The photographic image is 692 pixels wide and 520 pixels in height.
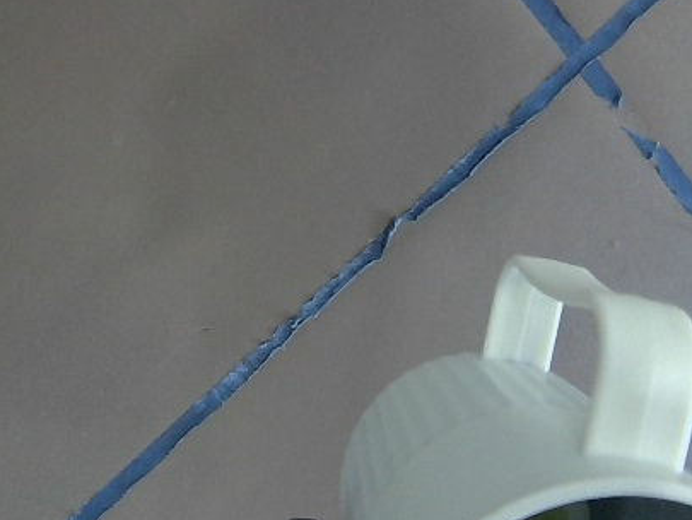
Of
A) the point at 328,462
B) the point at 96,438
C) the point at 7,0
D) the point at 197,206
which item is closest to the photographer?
the point at 7,0

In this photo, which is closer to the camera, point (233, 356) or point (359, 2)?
point (359, 2)

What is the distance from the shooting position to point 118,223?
33.4 centimetres

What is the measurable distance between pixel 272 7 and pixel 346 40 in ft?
0.109

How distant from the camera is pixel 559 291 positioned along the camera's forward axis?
0.214 meters

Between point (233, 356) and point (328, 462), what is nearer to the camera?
point (233, 356)

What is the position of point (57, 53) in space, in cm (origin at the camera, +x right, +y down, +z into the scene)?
(-11.5, -8.2, 30.9)

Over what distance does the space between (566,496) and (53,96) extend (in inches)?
10.07

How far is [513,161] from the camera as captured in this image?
359mm

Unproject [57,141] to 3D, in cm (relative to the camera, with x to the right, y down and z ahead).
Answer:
(-11.8, -4.9, 31.9)

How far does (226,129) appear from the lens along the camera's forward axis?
13.02 inches

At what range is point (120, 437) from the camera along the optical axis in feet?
1.192

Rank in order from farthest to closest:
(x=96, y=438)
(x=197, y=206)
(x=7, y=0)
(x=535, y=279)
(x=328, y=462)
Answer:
(x=328, y=462), (x=96, y=438), (x=197, y=206), (x=7, y=0), (x=535, y=279)

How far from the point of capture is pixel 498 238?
0.369 meters

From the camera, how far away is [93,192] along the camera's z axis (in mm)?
328

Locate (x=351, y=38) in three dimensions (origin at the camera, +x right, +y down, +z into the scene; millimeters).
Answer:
(2, -92, 329)

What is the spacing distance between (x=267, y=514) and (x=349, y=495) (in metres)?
0.223

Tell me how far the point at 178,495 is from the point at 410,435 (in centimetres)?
23.6

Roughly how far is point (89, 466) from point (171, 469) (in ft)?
0.122

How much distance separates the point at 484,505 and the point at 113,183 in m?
0.237

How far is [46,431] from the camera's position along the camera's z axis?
356 millimetres

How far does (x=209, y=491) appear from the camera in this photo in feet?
1.247

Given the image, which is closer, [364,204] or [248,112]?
[248,112]
